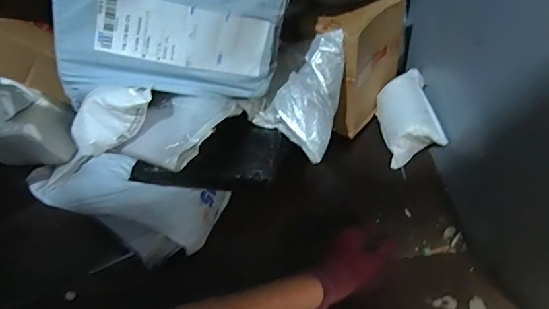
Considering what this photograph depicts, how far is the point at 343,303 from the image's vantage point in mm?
572

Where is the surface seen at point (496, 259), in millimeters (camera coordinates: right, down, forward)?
(315, 149, 622)

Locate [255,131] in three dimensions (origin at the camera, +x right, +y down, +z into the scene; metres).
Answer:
(-0.030, -0.036, 0.670)

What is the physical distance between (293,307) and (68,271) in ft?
1.251

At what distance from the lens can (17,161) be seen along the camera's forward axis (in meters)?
0.731

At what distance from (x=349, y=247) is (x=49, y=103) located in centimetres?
49.7

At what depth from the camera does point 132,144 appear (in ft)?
1.853

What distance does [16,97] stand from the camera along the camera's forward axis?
66.6 centimetres

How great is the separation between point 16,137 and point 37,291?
0.232 meters

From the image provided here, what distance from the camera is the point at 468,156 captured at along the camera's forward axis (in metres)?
0.728

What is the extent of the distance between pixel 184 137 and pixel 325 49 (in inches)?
10.20

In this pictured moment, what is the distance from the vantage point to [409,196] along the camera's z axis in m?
0.730

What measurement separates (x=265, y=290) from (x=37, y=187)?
0.440 m

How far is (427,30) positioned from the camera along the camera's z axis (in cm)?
75.8

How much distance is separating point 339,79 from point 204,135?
242 mm

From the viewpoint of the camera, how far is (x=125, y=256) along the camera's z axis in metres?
0.676

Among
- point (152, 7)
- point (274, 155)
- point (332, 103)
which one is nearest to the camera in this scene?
point (152, 7)

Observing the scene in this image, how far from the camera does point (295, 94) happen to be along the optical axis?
0.641m

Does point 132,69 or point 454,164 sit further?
point 454,164

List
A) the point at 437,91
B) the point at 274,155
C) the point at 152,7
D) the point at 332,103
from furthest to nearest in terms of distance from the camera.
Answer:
the point at 437,91 > the point at 332,103 > the point at 274,155 > the point at 152,7

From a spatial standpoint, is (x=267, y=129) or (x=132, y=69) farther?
(x=267, y=129)

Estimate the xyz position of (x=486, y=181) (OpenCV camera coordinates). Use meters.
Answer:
(0.340, 0.043, 0.702)

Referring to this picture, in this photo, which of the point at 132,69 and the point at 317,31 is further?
the point at 317,31
